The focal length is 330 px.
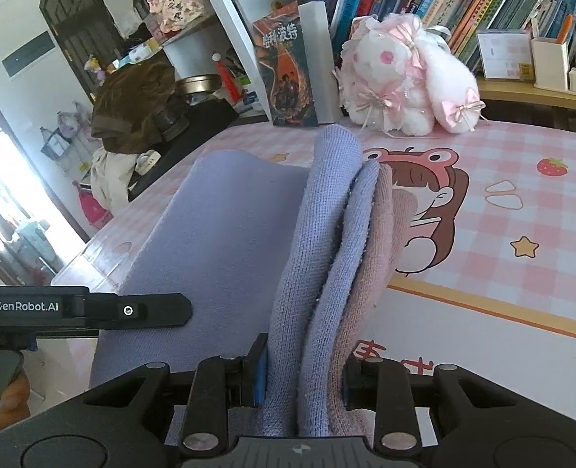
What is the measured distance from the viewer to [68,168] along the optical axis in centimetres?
228.2

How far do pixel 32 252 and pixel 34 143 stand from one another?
3.440ft

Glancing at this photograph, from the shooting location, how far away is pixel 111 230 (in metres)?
0.634

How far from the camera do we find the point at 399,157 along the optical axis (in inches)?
15.83

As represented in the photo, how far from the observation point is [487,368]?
172 mm

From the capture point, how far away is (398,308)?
0.238m

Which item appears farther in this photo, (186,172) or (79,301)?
(186,172)

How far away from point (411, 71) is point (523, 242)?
0.255m

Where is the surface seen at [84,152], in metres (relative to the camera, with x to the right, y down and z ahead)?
(-1.654, -0.696, 2.339)

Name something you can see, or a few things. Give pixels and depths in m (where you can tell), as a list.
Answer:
- book (285, 76): 0.576 m
- plush toy (405, 76): 0.378 m
- dusty pink band (366, 278)

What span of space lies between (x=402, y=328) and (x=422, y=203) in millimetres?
147

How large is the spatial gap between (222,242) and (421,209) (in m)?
0.216

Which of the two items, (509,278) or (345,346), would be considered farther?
(509,278)

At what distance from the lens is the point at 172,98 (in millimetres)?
817

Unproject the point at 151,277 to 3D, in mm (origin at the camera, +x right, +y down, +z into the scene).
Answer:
(-74, 22, 171)

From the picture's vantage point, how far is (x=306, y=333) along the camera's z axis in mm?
107

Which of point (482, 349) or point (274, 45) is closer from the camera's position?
point (482, 349)

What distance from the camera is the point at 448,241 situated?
0.877 ft
